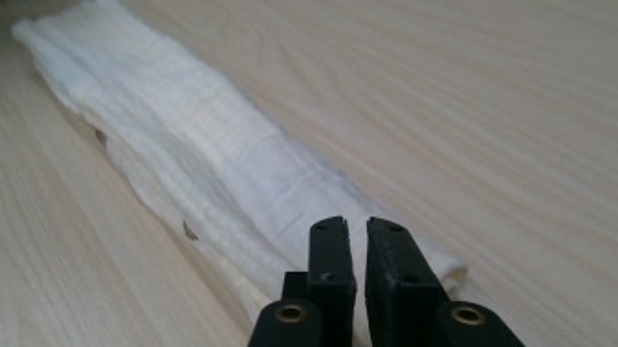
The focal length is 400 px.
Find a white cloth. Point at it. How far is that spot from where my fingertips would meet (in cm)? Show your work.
Where the fingertips would meet: at (346, 243), depth: about 11.2 cm
White cloth: at (228, 179), depth: about 18.0 cm
Ahead = object depth - fingertip depth = 18.0 - 11.2 = 6.8 cm
Right of the fingertips: about -4.8 cm
Down from the fingertips: about -2.5 cm
Distance = sqrt(ahead^2 + right^2 + down^2) = sqrt(6.8^2 + (-4.8)^2 + (-2.5)^2) = 8.7 cm
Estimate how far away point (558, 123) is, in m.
0.20
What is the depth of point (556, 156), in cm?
19.2
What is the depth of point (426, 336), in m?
0.07
